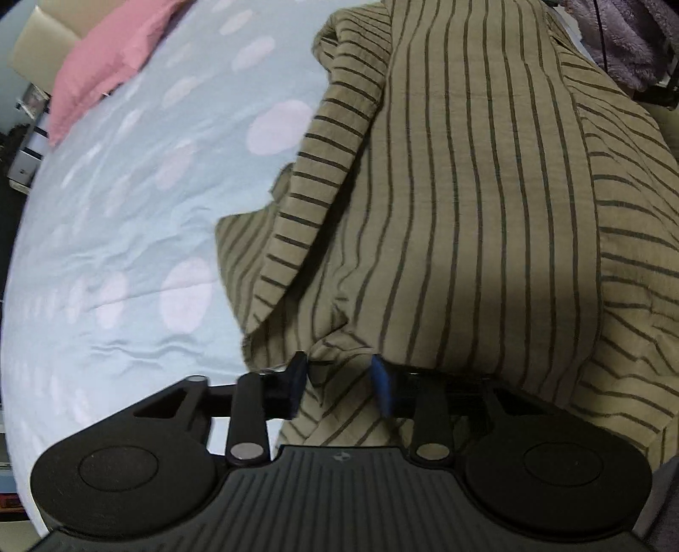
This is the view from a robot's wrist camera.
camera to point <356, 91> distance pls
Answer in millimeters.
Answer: Point <356, 91> sits about 153 mm away.
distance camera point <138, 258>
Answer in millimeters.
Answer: 296 mm.
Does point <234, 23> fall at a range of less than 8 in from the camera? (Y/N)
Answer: N
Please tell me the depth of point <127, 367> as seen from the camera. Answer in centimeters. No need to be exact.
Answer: It's roughly 27 cm from the lens.
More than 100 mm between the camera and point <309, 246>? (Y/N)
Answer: Y
